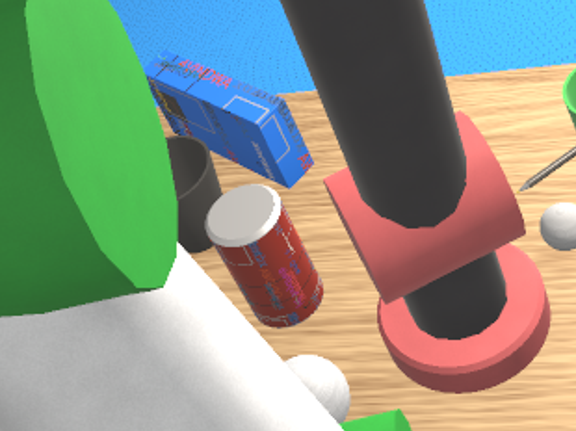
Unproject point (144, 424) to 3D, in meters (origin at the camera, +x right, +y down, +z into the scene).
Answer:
(-0.040, 0.058, 0.326)

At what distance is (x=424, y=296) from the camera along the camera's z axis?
877 millimetres

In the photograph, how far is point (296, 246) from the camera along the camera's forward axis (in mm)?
973

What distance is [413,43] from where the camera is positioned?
2.199 feet

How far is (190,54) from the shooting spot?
2.638 m

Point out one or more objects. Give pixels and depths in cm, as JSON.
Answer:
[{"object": "ball", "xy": [563, 225], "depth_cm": 94.8}, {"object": "can", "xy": [264, 255], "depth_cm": 94.8}, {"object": "box", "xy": [229, 117], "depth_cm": 110.2}]

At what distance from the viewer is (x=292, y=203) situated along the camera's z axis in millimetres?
1117

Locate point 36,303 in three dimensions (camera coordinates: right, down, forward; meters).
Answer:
(-0.066, 0.023, 0.307)

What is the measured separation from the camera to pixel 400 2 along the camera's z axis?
2.103 ft

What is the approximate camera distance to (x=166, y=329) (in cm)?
32.9

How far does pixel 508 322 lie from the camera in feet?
2.973
